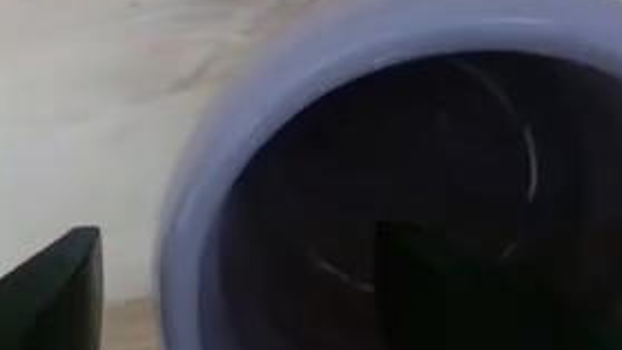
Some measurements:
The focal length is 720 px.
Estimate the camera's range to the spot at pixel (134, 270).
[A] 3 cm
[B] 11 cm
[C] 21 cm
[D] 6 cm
C

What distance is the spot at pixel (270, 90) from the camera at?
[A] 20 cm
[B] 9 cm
B

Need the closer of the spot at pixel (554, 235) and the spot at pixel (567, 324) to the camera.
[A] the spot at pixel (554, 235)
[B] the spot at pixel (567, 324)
B

